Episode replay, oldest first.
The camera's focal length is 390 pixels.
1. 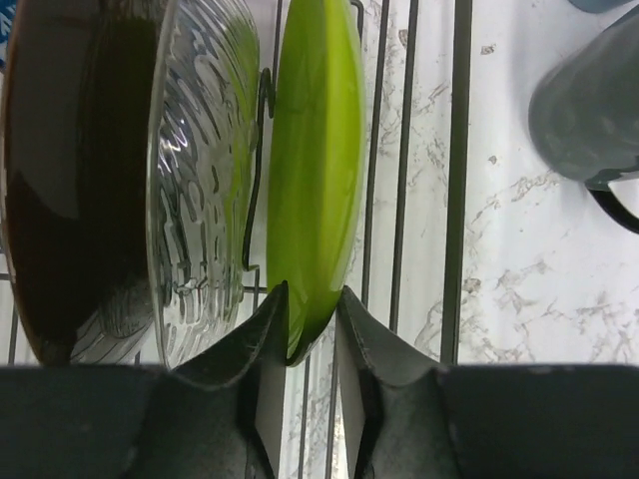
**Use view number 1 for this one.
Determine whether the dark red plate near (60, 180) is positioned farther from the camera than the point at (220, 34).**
nope

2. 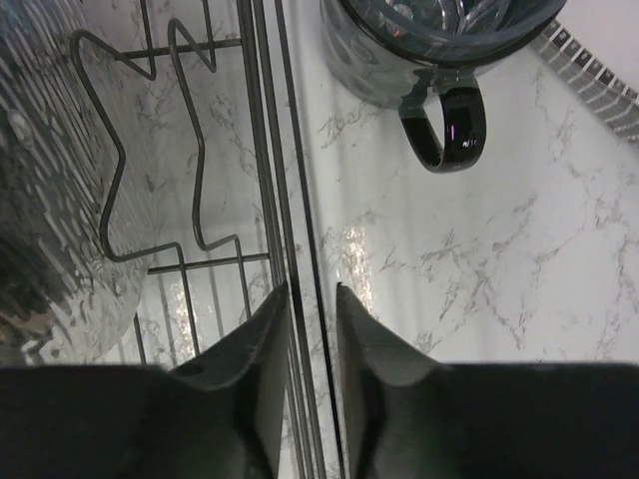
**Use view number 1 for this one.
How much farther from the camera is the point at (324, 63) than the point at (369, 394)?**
34 mm

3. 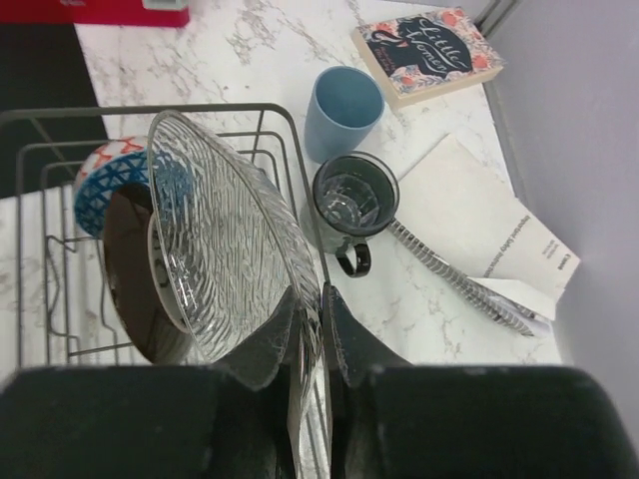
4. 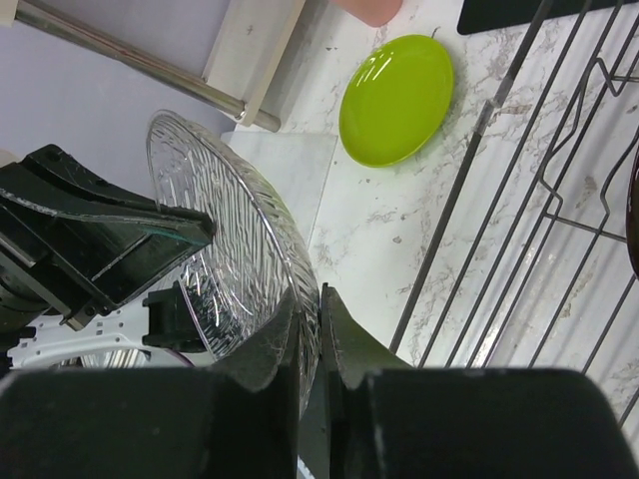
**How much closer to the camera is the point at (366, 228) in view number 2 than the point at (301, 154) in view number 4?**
332 mm

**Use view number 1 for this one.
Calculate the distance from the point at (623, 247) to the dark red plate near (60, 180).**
316 mm

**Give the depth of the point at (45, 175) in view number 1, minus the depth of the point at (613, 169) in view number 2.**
-148 mm

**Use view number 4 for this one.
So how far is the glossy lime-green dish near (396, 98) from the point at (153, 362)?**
432 mm

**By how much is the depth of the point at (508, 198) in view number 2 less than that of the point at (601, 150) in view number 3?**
270 mm

